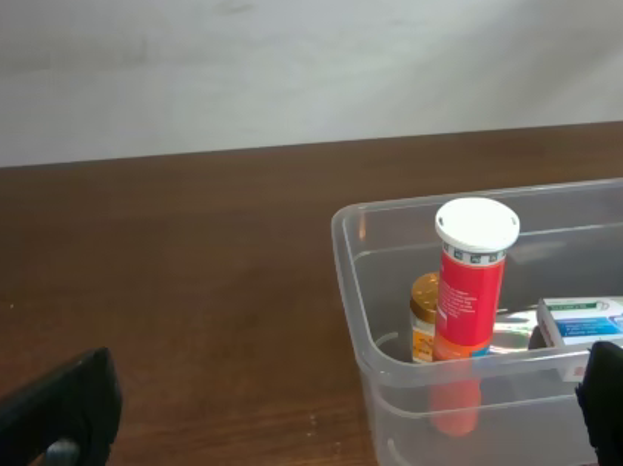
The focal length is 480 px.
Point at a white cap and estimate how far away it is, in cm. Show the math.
Pixel: (477, 224)
Edges: (435, 225), (518, 225)
Apparent size = 518 − 435 = 83 px
Physical size ≈ 3.4 cm
Depth = focal length × physical size / apparent size = 480 × 3.4 / 83 = 19.7 cm
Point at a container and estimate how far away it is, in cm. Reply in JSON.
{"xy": [617, 234], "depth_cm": 33.4}
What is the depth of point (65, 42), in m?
0.54
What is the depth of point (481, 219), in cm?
20.4
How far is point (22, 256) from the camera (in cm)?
42.9
